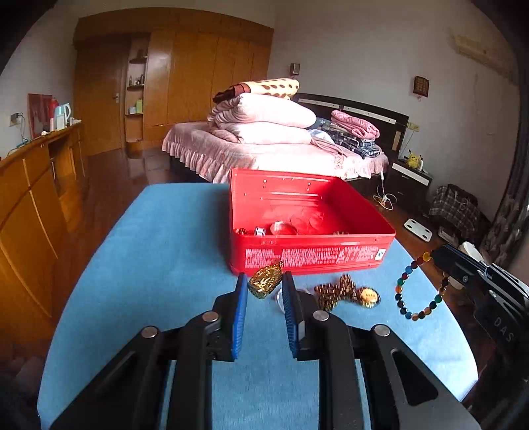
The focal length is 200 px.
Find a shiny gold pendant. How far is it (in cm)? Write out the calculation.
Position in the image: (265, 281)
Edges: (258, 270), (276, 287)
Span in the image = √((276 − 258)² + (287 − 270)²) = 25 px
Actual span ≈ 1.6 cm
Depth = focal length × actual span / span in the image = 200 × 1.6 / 25 = 12.8 cm
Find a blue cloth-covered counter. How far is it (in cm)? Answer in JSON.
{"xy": [158, 264], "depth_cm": 25.3}
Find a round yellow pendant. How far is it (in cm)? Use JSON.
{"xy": [347, 294], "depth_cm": 23.8}
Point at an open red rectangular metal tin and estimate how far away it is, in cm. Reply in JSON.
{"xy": [310, 251], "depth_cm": 24.9}
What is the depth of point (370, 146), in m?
1.636
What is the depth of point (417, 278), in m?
0.281
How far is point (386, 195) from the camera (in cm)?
194.6
